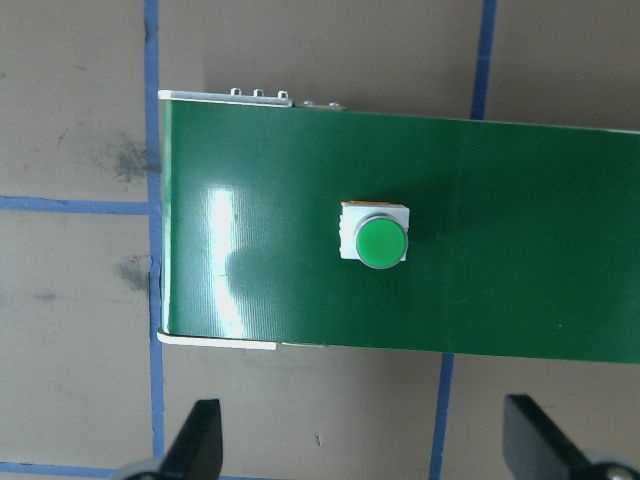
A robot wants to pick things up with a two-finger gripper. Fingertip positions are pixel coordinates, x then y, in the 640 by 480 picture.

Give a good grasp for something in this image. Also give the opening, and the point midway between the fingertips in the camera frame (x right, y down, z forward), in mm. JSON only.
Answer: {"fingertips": [[324, 231], [422, 231]], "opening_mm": 58, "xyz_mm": [28, -4, 273]}

